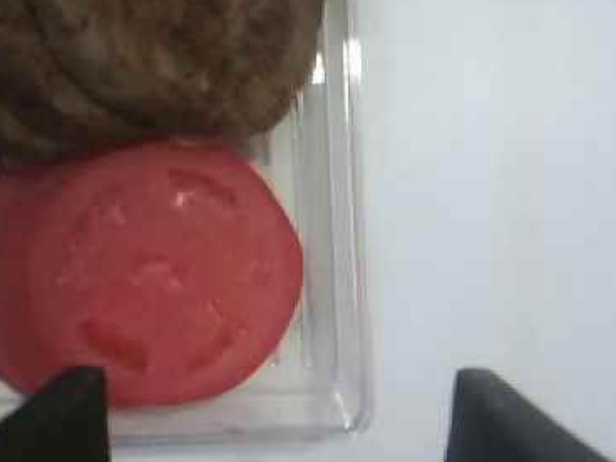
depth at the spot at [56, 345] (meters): 0.24
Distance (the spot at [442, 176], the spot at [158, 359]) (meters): 0.11
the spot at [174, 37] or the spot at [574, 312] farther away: spot at [574, 312]
